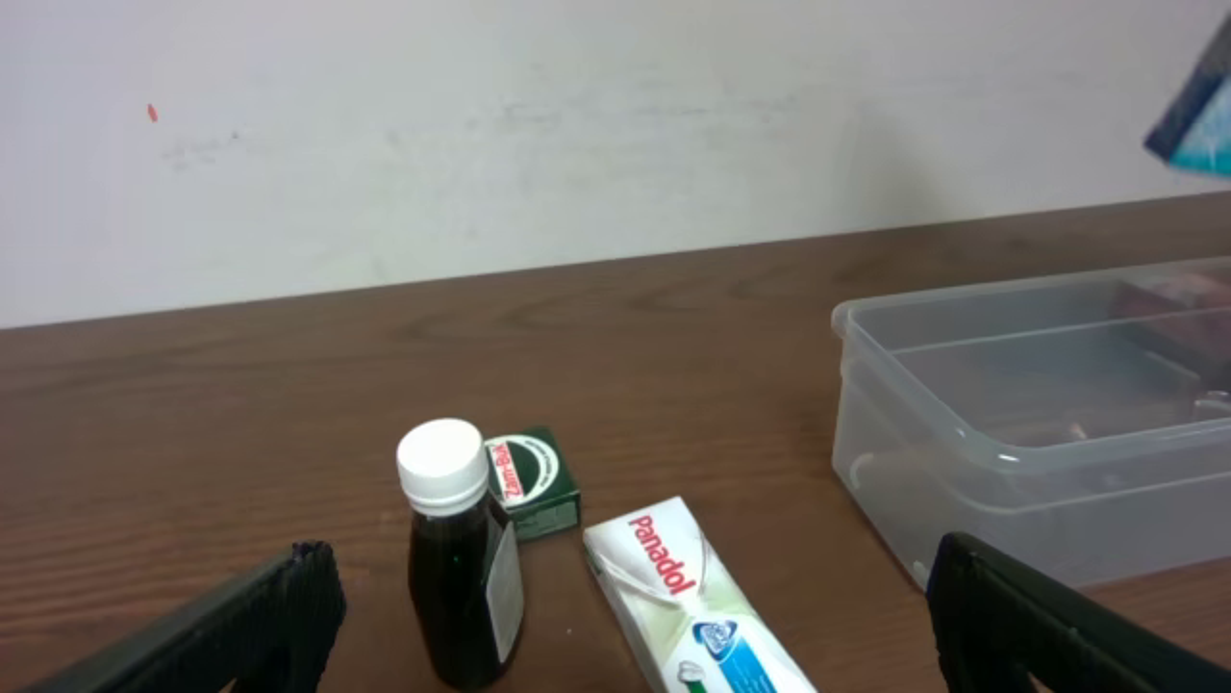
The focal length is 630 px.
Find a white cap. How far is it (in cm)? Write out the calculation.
Position in the image: (443, 455)
Edge pixels: (442, 420), (442, 514)
Size in the image = 514 - 420 = 94 px
Physical size ≈ 3.2 cm
Depth = focal length · physical size / size in the image = 630 · 3.2 / 94 = 21.4 cm
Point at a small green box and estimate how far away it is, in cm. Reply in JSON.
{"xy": [535, 491], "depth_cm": 31.3}
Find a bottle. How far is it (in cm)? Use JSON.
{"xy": [464, 578], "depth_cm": 22.0}
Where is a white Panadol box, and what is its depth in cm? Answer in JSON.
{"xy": [706, 651], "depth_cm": 23.0}
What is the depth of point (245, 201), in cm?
53.2
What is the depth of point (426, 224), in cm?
57.5
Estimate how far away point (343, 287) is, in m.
0.586
